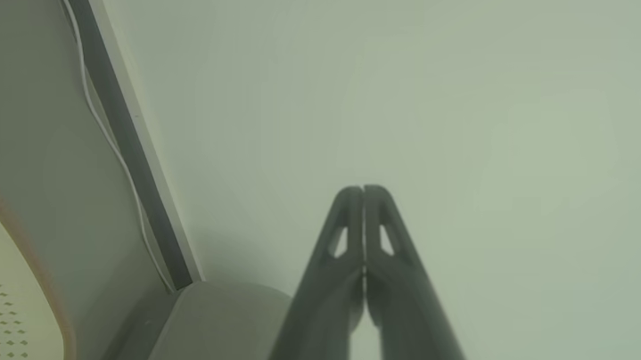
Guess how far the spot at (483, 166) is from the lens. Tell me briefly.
The depth is 76 cm.

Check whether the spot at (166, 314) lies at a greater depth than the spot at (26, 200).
yep

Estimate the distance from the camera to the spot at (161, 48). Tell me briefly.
The depth is 73 cm.

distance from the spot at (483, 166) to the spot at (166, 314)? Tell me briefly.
They're about 64 cm apart.

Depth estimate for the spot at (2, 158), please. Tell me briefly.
That's 63 cm.

